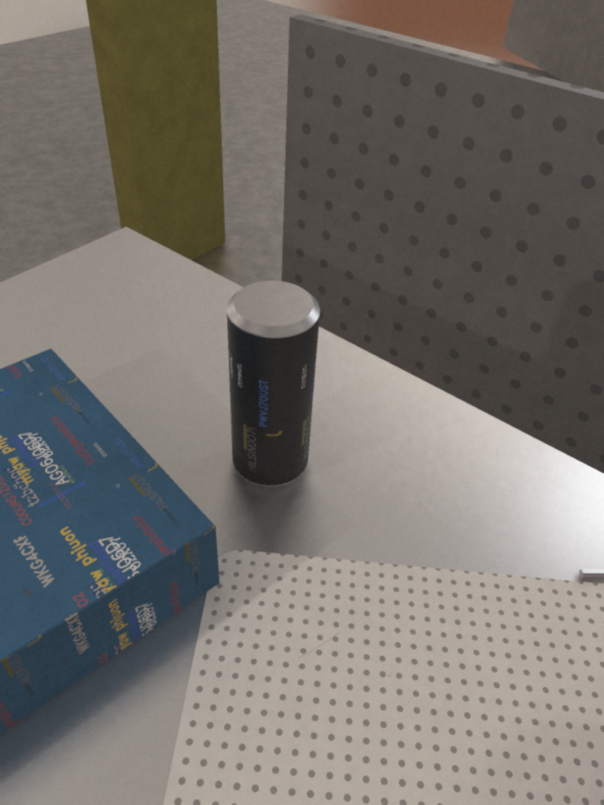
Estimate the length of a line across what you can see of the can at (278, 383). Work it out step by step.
Real size ≈ 5.1 cm
Edge pixels: (230, 383), (314, 383)
Size in pixels = 314 - 230 = 84 px
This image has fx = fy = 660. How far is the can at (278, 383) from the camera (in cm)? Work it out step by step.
Depth = focal length × real size / size in pixels = 660 × 5.1 / 84 = 40.1 cm
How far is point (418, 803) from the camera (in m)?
0.309
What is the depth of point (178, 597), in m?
0.365
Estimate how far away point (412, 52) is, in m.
0.685
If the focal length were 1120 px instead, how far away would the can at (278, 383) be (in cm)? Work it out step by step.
Depth = focal length × real size / size in pixels = 1120 × 5.1 / 84 = 68.0 cm
